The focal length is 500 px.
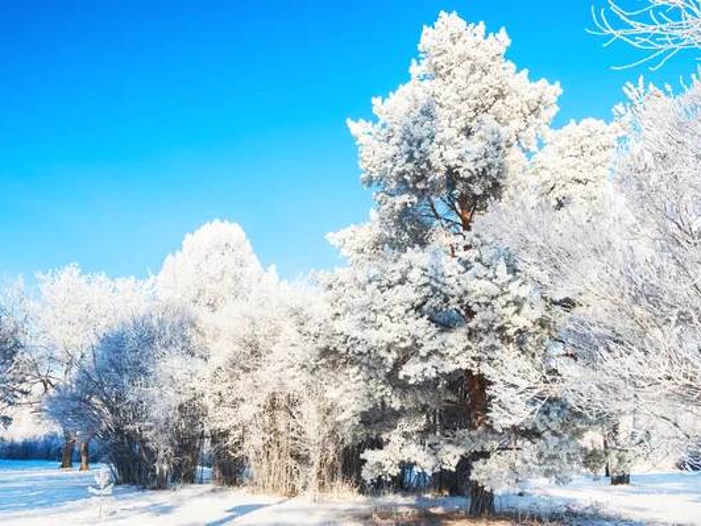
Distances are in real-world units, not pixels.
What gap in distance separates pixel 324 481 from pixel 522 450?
7.33 metres

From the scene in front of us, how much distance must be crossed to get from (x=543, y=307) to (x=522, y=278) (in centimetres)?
59

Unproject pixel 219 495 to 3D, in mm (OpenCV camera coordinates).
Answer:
(-3695, 6534, 14031)

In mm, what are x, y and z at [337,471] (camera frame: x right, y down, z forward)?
(-358, 5928, 14215)

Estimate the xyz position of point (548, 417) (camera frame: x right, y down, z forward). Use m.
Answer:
(3.31, 2.58, 8.38)

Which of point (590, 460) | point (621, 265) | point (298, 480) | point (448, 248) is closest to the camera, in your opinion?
point (621, 265)

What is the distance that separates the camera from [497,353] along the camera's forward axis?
806 centimetres

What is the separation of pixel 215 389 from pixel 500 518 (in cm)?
954

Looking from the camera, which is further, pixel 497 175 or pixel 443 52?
pixel 443 52

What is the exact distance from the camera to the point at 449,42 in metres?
11.4

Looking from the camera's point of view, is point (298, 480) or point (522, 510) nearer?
point (522, 510)

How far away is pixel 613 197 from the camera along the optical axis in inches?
297

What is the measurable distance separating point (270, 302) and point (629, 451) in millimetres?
11683

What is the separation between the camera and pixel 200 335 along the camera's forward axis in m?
19.9

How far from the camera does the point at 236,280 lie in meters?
29.9

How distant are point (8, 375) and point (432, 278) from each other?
25028 mm

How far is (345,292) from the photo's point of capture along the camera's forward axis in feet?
31.6

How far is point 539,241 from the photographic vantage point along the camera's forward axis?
7609mm

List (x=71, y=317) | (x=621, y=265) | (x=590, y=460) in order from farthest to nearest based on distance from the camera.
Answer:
(x=71, y=317), (x=590, y=460), (x=621, y=265)

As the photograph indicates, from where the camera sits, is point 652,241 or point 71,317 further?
point 71,317

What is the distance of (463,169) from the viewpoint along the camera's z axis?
9.50 m

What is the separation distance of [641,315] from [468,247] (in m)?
5.19

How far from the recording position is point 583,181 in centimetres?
1018
